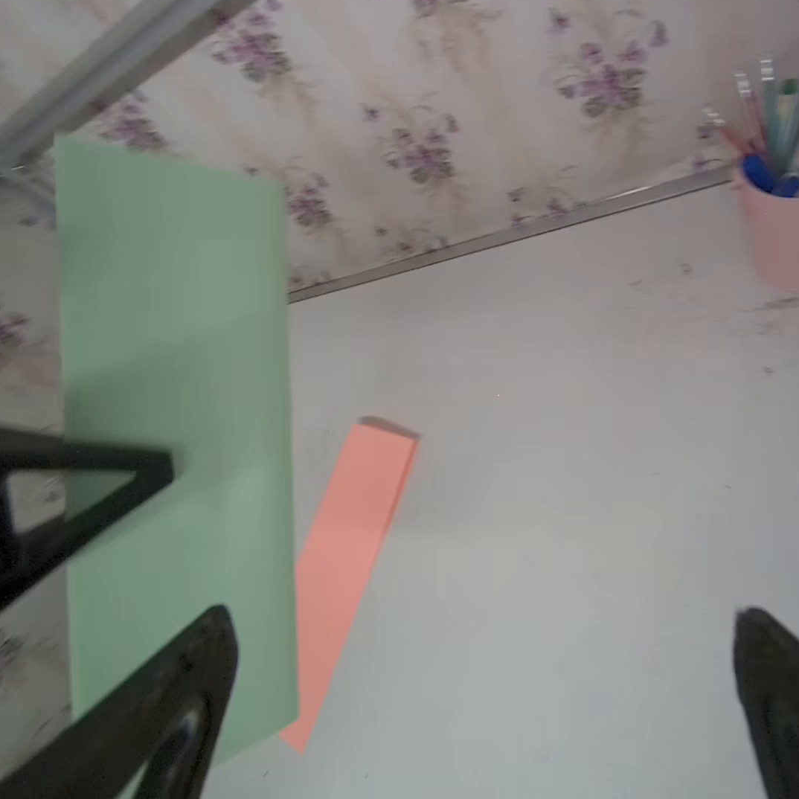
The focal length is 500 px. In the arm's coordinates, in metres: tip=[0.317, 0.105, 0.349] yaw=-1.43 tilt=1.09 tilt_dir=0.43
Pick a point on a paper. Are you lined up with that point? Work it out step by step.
Paper: at (169, 230)
Where the gripper would land, going straight down: (708, 673)
Gap right in the picture ≈ -0.169 m
Gap up in the picture ≈ 0.167 m
Picture right, in the arm's axes = (cos(yaw), sin(yaw)) = (cos(-1.43), sin(-1.43)) = (0.140, -0.990)
Picture up, in the arm's axes = (-sin(yaw), cos(yaw)) = (0.990, 0.140)
Move = gap right * picture right + gap up * picture up = -0.169 * (0.140, -0.990) + 0.167 * (0.990, 0.140) = (0.142, 0.191) m
New position = tip + move = (0.317, 0.105) + (0.142, 0.191) = (0.459, 0.296) m
Distance to move = sqrt(0.142^2 + 0.191^2) = 0.238 m
Lined up (within 0.02 m)? 0.238 >= 0.02, so no
